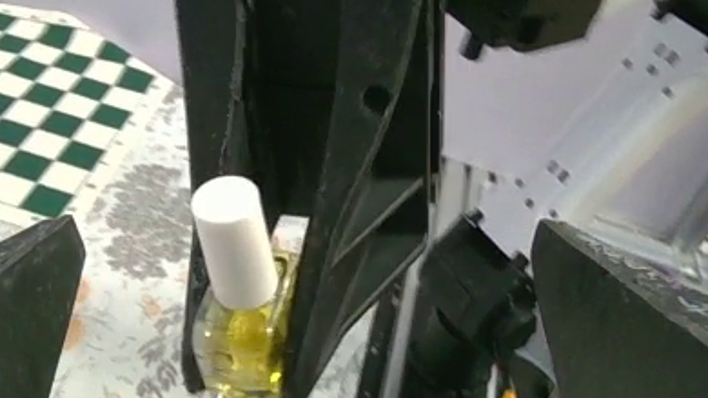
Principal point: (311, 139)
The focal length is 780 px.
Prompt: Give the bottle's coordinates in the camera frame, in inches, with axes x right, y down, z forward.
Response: (-0.7, 1.7, 7.4)

